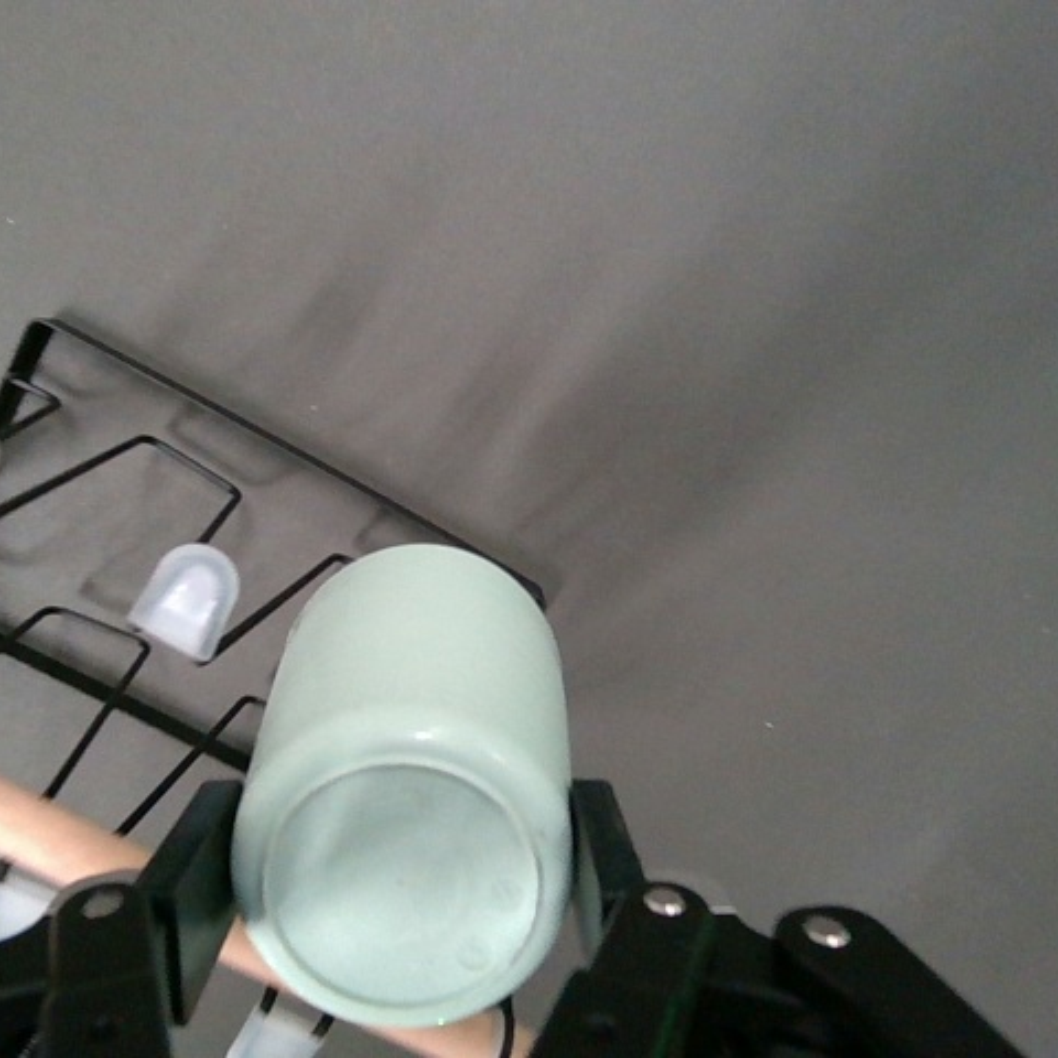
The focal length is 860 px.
width of the pale peg at (188, 598): 0.8 inches.
measured distance the pale peg at (188, 598) to the cup at (417, 770): 3.6 inches.
